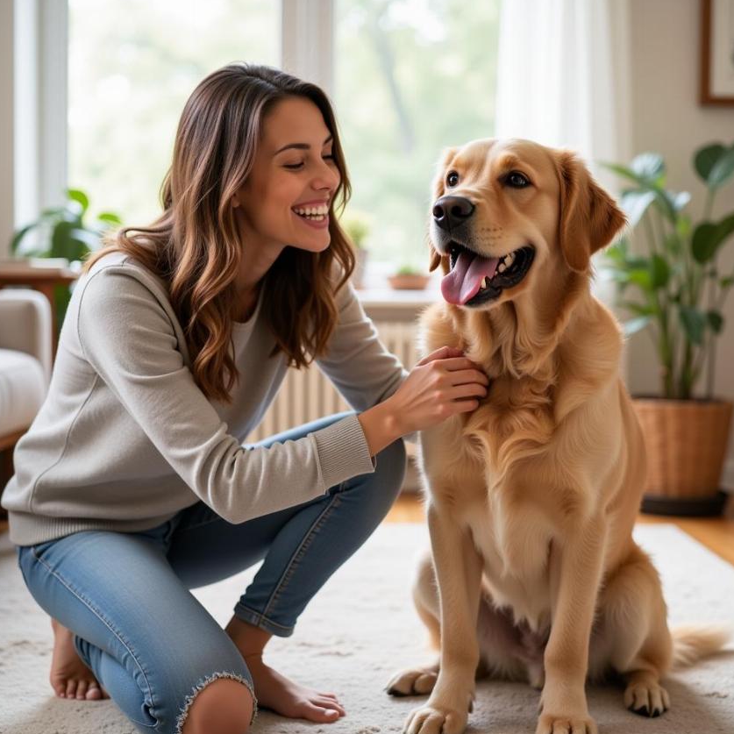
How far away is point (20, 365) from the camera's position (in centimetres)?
291

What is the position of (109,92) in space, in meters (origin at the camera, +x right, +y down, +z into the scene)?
(-1.10, -1.17, 4.29)

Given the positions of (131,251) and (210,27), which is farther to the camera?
(210,27)

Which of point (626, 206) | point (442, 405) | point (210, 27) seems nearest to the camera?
point (442, 405)

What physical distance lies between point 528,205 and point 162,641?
2.95 feet

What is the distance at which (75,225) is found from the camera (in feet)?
11.8

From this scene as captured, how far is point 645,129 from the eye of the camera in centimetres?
407

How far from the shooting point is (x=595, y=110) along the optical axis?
3.87m

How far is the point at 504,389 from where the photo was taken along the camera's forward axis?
167 centimetres

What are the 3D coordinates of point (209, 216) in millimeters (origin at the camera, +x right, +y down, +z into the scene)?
(-263, -251, 1669)

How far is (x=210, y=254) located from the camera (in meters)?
1.64

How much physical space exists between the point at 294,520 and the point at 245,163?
64cm

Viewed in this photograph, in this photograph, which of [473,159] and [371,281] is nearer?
[473,159]

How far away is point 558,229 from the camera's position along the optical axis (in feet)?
5.50

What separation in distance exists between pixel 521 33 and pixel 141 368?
2.82m

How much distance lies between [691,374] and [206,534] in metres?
2.44

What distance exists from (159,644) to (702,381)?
317 centimetres

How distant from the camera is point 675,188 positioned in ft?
13.4

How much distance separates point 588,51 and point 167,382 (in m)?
2.83

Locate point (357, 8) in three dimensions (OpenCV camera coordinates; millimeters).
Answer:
(-40, -1495, 4193)

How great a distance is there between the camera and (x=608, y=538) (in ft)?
5.58

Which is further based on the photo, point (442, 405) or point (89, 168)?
point (89, 168)

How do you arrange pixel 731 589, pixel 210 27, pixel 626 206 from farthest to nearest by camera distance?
pixel 210 27, pixel 626 206, pixel 731 589
